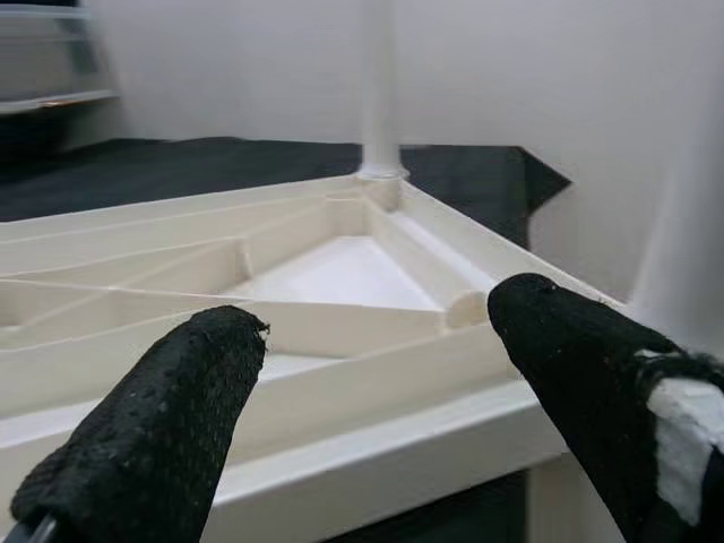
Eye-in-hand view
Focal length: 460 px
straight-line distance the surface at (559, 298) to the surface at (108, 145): 101 centimetres.
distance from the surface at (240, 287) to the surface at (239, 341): 24 centimetres.
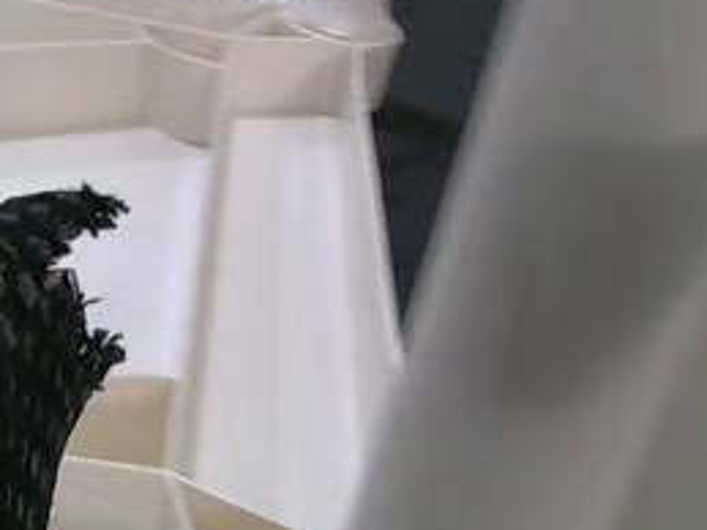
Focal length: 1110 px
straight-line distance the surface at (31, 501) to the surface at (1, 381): 1 centimetre.
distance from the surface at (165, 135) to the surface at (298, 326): 14 centimetres.
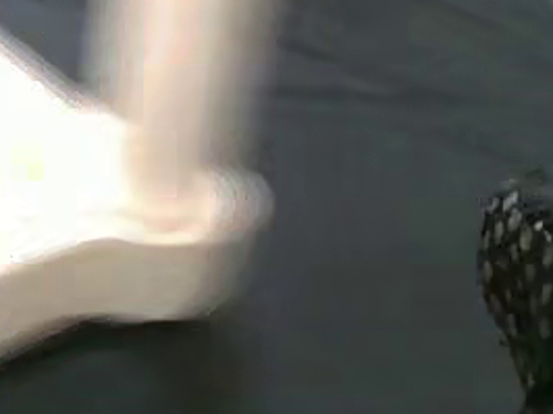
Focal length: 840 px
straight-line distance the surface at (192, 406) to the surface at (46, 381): 4 centimetres.
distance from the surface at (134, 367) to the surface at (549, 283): 17 centimetres.
